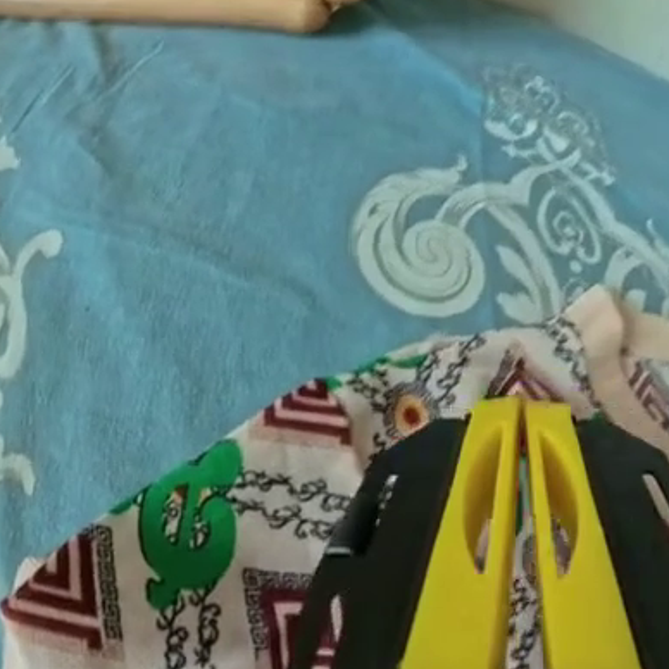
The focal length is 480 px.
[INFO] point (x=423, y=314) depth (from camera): 21.9cm
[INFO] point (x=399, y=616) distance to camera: 6.7cm
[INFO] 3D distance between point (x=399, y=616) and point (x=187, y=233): 20.2cm
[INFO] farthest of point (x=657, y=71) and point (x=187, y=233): Point (x=657, y=71)
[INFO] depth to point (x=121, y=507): 16.0cm
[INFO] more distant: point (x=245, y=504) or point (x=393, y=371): Point (x=393, y=371)
